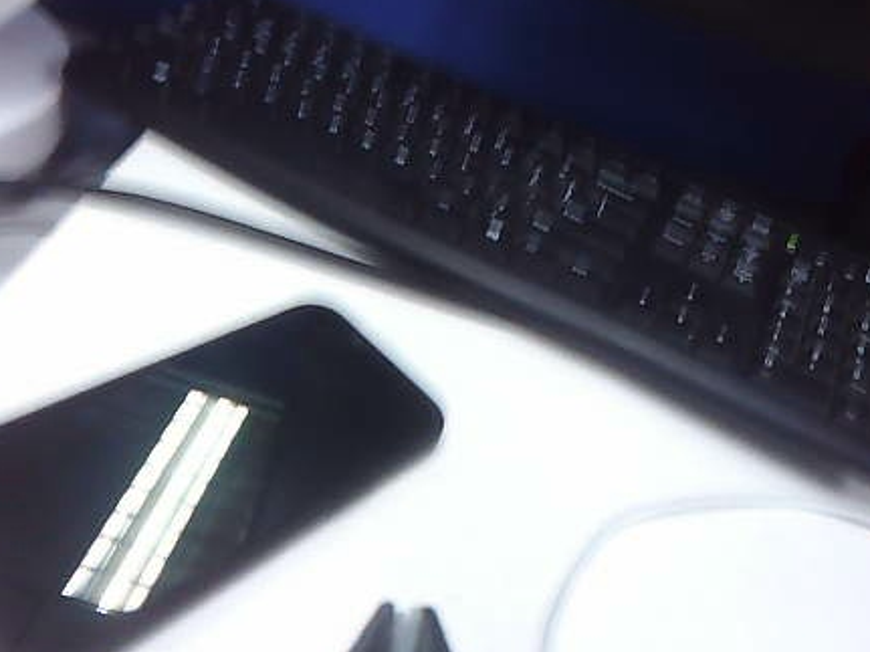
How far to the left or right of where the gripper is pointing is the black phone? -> Just about 9.8 cm left.
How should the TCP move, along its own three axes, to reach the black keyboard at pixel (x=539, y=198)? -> You'd move 2.8 cm right, 11.7 cm down and 34.6 cm forward.
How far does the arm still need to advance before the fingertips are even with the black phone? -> Still 15.3 cm.
